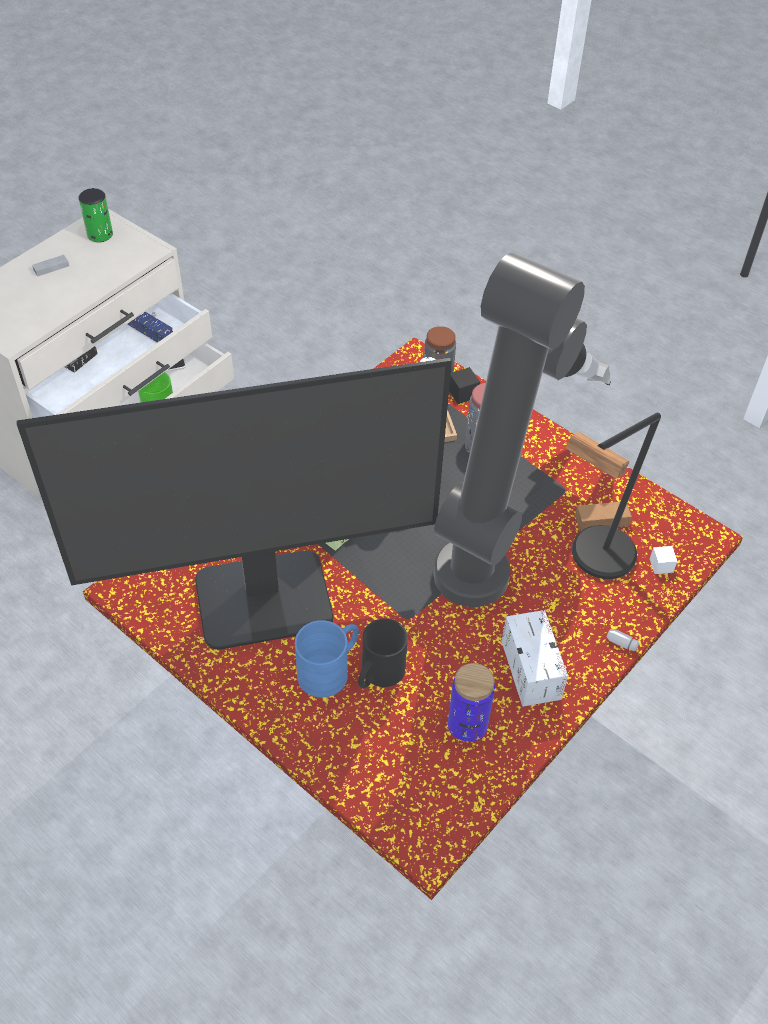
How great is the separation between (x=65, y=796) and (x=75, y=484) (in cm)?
116.9

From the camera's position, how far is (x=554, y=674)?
5.785 feet

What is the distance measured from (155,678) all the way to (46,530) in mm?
567

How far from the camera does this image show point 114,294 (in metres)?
2.906

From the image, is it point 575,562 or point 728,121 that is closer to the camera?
point 575,562

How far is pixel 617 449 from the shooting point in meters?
3.214

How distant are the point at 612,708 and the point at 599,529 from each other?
2.656 feet

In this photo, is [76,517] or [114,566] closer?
[76,517]

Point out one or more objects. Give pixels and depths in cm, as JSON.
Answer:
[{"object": "box", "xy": [600, 515], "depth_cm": 203.0}, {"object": "jar", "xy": [471, 702], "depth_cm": 167.4}]

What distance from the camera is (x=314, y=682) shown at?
178.2 centimetres

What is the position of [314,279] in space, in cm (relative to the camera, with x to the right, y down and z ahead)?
(-22.7, -75.8, 366.1)

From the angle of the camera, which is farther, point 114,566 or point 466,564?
point 466,564

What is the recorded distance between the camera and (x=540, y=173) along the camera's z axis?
4058mm

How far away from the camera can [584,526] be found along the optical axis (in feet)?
6.673

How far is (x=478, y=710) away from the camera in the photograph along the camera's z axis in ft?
5.543

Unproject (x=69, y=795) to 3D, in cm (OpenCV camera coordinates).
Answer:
(-70.6, 63.6, 251.9)

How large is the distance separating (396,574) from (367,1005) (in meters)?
0.923

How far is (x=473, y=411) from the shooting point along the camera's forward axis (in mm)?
2062
